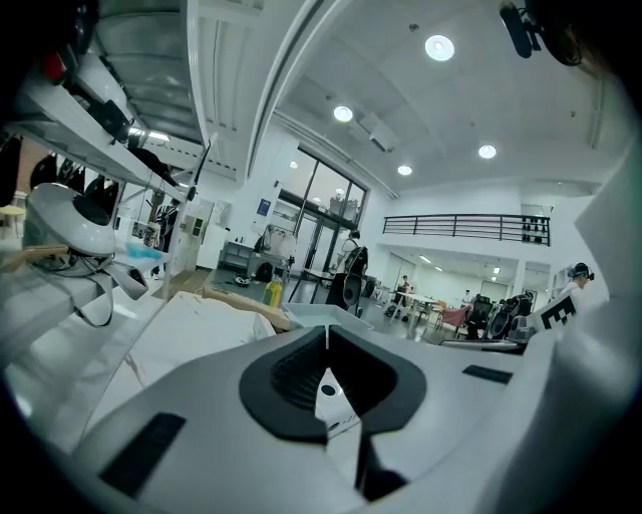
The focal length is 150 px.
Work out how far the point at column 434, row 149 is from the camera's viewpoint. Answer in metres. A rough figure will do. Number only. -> 3.7
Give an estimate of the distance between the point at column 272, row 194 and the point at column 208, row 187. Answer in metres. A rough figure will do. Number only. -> 1.7
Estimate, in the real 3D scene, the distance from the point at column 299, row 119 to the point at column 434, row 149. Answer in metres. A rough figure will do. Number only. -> 4.5
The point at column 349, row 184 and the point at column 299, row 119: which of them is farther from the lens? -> point at column 349, row 184
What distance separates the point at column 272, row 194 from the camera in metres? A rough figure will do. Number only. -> 4.0
